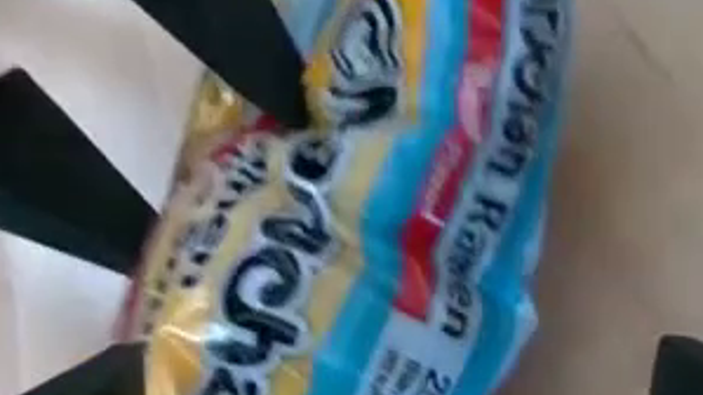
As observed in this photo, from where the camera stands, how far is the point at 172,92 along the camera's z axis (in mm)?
239

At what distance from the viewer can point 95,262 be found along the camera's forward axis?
18.8 centimetres

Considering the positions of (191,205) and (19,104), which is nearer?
(191,205)

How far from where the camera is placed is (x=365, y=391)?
0.110 meters

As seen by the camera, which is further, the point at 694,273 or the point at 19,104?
the point at 19,104

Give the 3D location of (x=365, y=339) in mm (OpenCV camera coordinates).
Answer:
(2, 21, 112)

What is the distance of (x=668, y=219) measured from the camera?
4.86 inches

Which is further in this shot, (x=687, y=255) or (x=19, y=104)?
(x=19, y=104)

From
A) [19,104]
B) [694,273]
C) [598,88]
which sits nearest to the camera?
[694,273]

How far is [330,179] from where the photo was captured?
125 millimetres

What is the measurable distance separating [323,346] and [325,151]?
34 mm

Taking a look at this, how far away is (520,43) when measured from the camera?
122 millimetres

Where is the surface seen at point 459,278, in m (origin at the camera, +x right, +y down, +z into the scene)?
(0.016, 0.013, 0.117)

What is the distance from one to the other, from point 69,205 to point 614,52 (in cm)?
12.6

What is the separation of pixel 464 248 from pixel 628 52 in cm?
4.9

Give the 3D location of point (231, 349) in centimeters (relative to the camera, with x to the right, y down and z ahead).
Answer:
(-1.8, 2.3, 11.5)

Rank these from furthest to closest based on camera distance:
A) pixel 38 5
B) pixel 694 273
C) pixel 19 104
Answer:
pixel 38 5 > pixel 19 104 > pixel 694 273

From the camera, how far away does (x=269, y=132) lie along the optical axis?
0.466ft

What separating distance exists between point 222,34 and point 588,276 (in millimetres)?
80

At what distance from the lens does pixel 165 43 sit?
0.824ft

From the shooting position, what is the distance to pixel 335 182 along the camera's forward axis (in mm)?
124

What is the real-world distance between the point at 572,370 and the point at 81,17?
0.247m

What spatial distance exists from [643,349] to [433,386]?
0.113 feet
